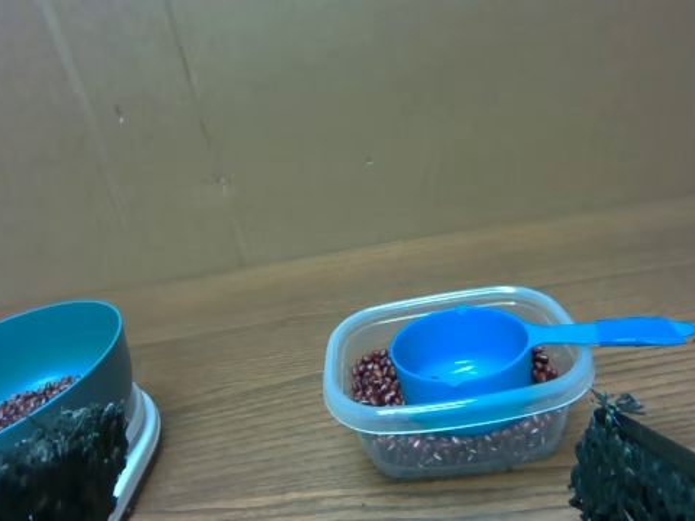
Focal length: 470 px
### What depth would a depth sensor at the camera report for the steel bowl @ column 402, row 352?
I don't see the steel bowl anywhere in the frame.

### How far off is the spot at pixel column 229, row 232 from whoever took this picture?
0.639 m

### Range to the tub @ column 398, row 453?
0.277 m

### Ranking the spot at pixel column 26, row 405 and the spot at pixel column 330, row 136 by distance from the camera, which comes out farther?
The spot at pixel column 330, row 136

### Locate a bowl and estimate the distance from the camera (metres).
column 7, row 382, 0.384 m

